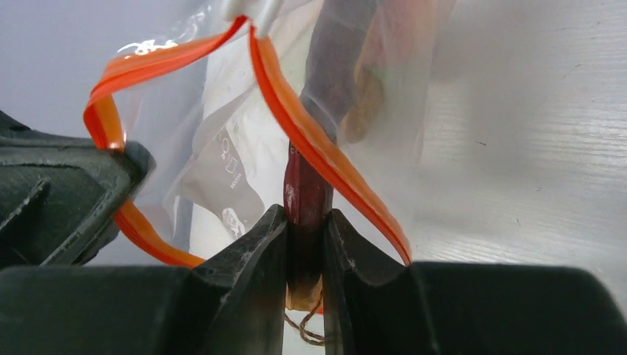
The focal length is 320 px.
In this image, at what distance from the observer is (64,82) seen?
492mm

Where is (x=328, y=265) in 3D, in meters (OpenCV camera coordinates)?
(0.006, 0.032, 0.115)

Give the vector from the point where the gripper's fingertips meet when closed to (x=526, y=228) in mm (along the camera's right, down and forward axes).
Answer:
(154, 18, 73)

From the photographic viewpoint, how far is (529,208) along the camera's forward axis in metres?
0.221

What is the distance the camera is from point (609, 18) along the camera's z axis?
194mm

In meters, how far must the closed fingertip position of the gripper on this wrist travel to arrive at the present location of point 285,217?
0.019

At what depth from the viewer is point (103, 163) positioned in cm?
11.4

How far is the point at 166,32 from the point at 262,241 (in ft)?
1.913

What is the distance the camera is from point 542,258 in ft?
0.706

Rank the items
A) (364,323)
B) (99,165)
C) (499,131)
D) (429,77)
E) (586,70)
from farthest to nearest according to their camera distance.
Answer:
(429,77) > (499,131) > (586,70) > (99,165) > (364,323)

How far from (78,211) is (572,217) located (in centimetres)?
27.3

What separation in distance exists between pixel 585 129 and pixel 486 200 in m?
0.076

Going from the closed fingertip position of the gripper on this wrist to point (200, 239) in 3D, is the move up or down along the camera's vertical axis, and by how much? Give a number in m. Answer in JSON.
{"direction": "down", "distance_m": 0.102}

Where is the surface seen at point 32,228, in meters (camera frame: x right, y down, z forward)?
(-0.115, 0.022, 0.130)

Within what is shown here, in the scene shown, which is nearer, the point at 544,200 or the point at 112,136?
the point at 112,136

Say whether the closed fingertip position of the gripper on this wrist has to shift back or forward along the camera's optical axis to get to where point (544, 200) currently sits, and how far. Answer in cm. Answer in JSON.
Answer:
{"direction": "forward", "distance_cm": 6.6}

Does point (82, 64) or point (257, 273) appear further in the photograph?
point (82, 64)

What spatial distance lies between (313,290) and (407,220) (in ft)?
0.585

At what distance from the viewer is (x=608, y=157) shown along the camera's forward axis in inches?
7.59

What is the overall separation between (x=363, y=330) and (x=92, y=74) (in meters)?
0.611

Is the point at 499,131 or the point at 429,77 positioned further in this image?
the point at 429,77

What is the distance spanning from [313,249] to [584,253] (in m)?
0.188

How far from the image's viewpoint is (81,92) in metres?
0.507

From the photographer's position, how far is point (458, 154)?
0.846 feet

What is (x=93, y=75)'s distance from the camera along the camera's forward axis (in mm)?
513

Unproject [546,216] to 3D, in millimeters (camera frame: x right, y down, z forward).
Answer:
(160, 27, 214)

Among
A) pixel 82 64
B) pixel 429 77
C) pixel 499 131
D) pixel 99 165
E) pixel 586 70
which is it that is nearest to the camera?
pixel 99 165
